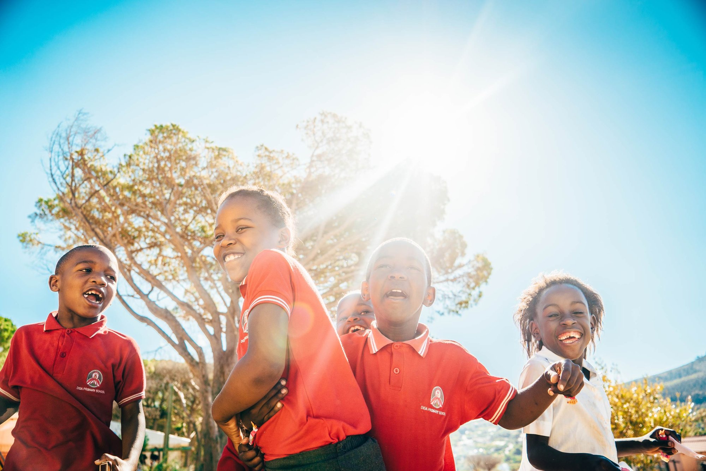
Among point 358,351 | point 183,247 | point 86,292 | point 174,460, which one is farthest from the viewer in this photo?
point 174,460

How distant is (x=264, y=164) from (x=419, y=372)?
1058 cm

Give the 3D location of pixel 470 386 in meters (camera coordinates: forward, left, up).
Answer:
(1.97, -0.51, -0.66)

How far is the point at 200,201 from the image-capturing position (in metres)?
12.0

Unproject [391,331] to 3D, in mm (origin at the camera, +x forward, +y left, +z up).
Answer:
(2213, -187, -468)

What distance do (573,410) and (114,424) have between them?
1186 centimetres

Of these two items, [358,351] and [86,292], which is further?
[86,292]

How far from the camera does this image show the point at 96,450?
2.22 meters

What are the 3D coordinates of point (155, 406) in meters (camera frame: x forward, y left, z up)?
(23.89, 10.43, -9.00)

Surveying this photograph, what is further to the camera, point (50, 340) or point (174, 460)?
point (174, 460)

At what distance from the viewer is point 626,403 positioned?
1162 cm

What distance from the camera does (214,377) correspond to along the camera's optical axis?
10984 millimetres

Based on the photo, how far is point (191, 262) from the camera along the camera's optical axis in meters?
11.6

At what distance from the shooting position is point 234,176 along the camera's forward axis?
1173 centimetres

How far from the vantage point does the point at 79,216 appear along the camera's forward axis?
11141 mm

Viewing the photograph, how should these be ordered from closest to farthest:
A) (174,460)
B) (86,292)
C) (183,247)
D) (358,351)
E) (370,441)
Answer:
1. (370,441)
2. (358,351)
3. (86,292)
4. (183,247)
5. (174,460)

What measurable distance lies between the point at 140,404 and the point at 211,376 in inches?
766

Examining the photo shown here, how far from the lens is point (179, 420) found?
89.8 feet

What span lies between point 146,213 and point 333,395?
461 inches

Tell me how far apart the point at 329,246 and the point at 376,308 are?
1024 cm

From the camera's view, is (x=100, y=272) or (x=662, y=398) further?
(x=662, y=398)

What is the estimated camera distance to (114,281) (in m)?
2.71

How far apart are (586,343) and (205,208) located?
10921 mm
